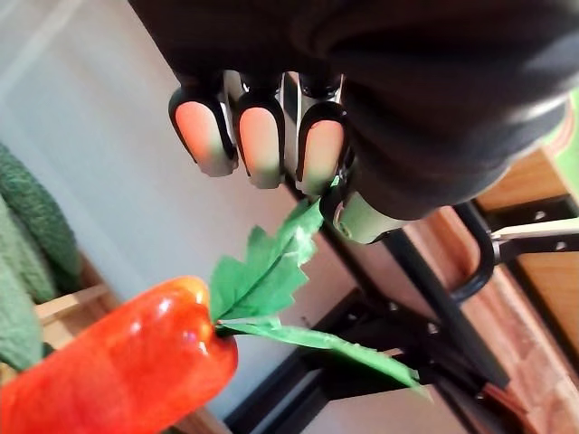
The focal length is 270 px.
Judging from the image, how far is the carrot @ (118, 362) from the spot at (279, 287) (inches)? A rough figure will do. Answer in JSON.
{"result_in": 3}

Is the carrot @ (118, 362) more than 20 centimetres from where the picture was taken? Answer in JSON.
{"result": false}

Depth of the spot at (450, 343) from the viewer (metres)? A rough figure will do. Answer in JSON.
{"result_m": 0.29}

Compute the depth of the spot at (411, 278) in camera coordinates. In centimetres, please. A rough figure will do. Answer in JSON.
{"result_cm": 27}

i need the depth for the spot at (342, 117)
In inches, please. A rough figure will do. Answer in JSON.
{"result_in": 4}

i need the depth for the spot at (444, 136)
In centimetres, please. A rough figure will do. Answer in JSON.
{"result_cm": 6}

